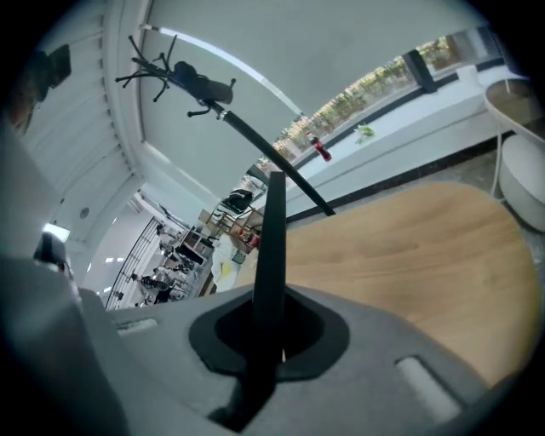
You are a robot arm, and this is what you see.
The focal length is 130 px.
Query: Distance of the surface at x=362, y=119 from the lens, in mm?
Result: 674 millimetres
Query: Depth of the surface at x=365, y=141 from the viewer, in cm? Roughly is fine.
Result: 60 centimetres
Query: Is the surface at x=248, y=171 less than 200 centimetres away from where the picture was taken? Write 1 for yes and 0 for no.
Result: 1
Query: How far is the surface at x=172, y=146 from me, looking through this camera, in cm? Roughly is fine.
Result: 132 centimetres
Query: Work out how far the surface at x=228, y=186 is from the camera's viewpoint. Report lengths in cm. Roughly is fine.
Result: 162 centimetres
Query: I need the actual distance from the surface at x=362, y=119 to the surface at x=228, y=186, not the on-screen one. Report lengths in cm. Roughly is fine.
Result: 157 centimetres
